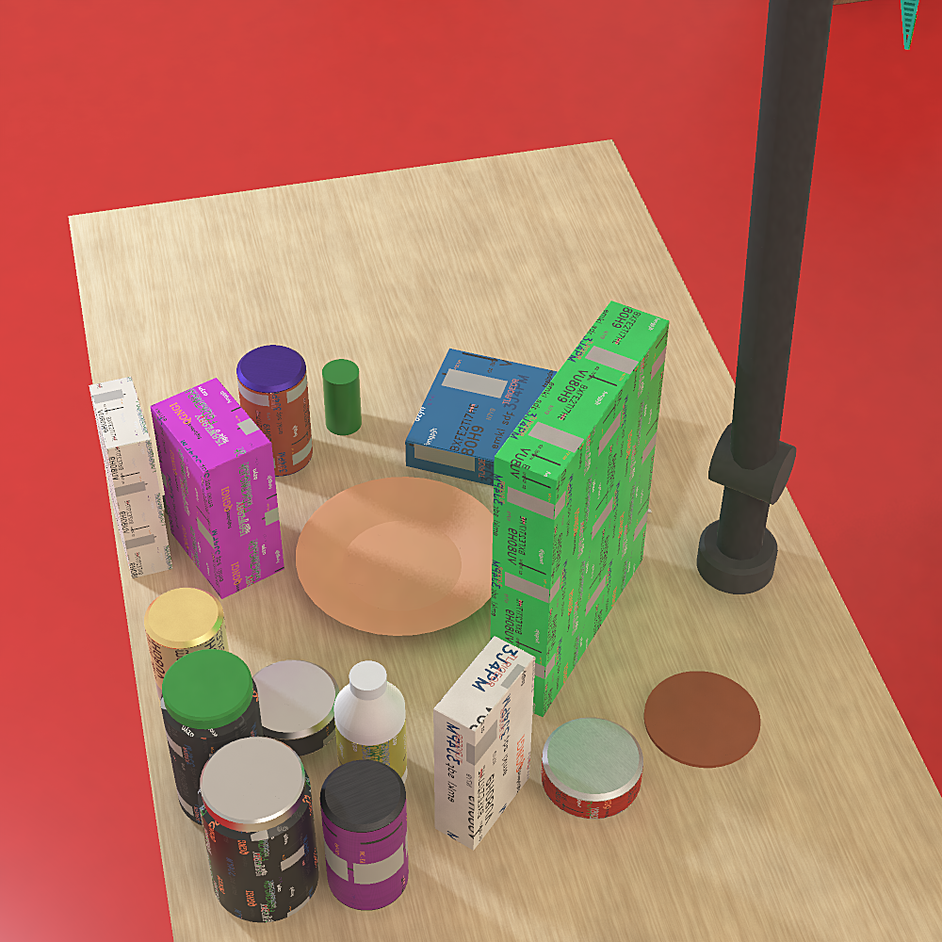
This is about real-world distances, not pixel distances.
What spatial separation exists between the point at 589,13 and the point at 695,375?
1918 mm

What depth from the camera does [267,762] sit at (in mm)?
1391

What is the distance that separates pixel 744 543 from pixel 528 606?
26.3 cm

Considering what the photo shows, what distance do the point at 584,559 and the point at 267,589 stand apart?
0.331m

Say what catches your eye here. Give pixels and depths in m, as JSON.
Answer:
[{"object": "jar", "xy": [205, 715], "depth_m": 1.409}, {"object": "plate", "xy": [397, 556], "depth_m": 1.723}]

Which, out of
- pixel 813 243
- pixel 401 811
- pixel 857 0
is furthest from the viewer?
pixel 857 0

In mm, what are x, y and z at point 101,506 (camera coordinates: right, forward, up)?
(-548, 2704, -52)

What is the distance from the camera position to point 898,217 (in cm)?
319.6

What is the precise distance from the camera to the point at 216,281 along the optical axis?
2006mm

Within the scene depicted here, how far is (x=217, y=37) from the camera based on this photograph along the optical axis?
11.730 ft

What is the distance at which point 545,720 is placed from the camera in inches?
62.89

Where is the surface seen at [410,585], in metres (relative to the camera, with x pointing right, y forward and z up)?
(-0.057, 1.698, -0.106)

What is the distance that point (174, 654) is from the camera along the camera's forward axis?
4.941 ft

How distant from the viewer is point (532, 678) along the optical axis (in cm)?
145.2

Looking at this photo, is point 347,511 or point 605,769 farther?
point 347,511

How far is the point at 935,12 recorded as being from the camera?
365.4 centimetres

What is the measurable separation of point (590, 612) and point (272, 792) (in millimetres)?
373

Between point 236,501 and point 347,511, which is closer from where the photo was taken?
point 236,501
